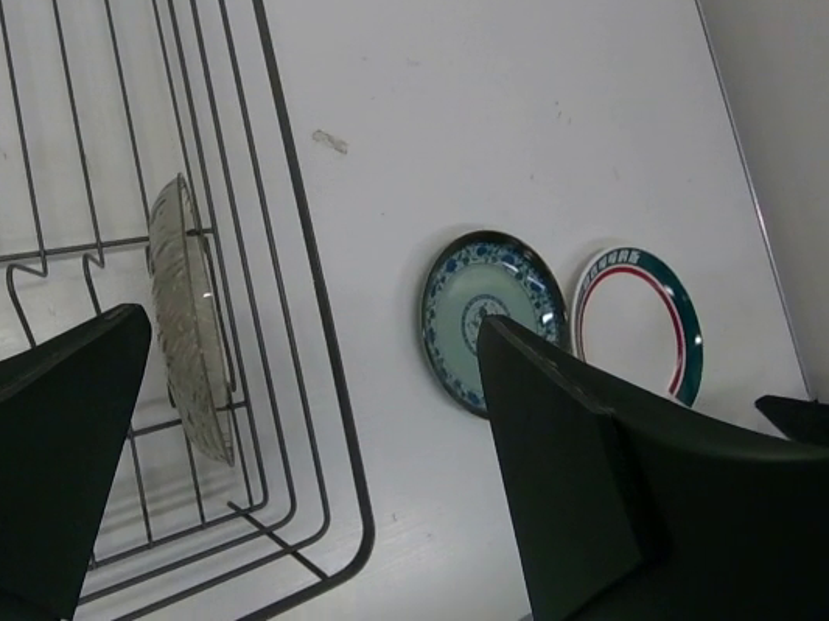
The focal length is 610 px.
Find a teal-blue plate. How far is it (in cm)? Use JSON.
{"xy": [487, 274], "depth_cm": 50.3}
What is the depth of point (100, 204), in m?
0.378
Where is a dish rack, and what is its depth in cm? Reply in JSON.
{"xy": [52, 52], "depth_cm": 38.2}
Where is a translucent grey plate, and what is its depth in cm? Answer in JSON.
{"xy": [181, 277], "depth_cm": 25.9}
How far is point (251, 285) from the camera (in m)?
0.412
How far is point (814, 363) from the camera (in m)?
0.747
